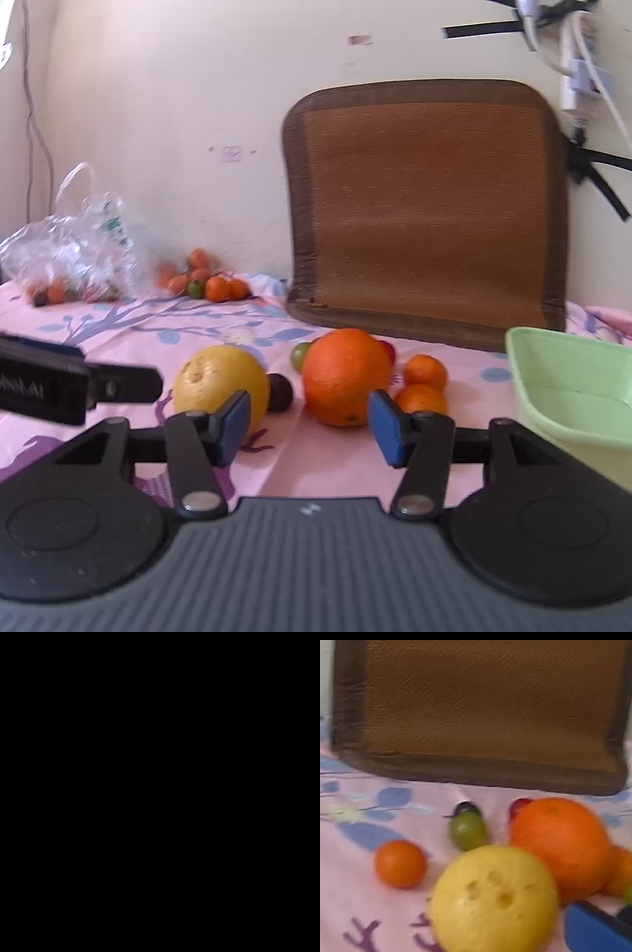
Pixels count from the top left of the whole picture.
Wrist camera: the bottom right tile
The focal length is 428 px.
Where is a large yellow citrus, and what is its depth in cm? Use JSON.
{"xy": [496, 909], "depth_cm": 18.4}
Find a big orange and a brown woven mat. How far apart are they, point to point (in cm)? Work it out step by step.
Big orange: at (561, 848), depth ≈ 24.7 cm
Brown woven mat: at (489, 642), depth ≈ 44.7 cm
Offset in the image plane ≈ 20.8 cm
Depth offset = 44.7 - 24.7 = 20.0 cm
Distance = √(offset in the image plane² + depth offset²) = √(20.8² + 20.0²) = 28.9 cm
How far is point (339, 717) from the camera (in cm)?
45.3
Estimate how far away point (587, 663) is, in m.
0.48
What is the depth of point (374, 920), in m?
0.22
